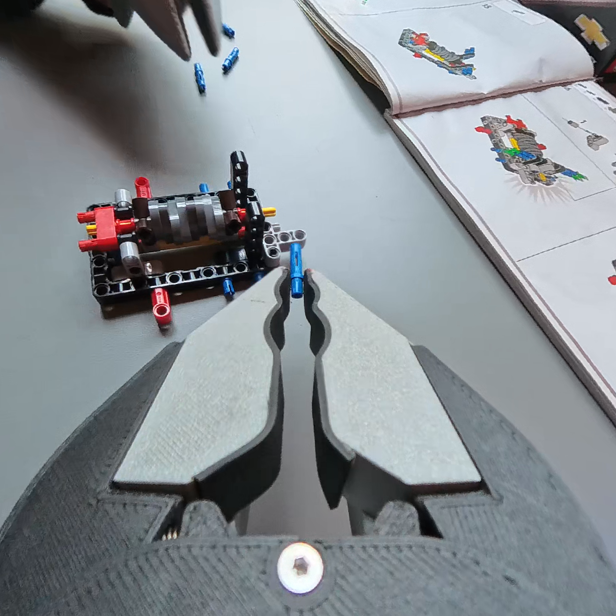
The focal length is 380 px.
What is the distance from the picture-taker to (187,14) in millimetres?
301

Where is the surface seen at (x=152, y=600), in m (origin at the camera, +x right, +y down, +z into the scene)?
(-0.019, 0.036, 0.046)

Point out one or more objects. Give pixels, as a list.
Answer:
- blue pin (296, 268)

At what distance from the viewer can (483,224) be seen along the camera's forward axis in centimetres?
22.4

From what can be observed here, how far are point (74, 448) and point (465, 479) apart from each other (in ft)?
0.231

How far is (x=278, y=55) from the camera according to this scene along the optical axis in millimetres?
288

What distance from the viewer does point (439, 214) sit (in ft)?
0.759

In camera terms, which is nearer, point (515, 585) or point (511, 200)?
point (515, 585)

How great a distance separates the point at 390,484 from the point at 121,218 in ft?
0.544

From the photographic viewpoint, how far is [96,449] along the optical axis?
0.068 metres

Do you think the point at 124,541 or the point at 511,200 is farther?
the point at 511,200

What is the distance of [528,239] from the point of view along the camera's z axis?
0.224 metres

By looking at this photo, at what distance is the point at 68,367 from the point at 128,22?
0.629 feet

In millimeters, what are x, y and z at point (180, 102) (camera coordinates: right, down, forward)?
(-86, -137, 250)

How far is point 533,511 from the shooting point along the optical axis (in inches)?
2.41

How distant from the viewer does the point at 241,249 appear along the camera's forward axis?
190 millimetres

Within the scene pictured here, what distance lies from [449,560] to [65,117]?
0.290 metres
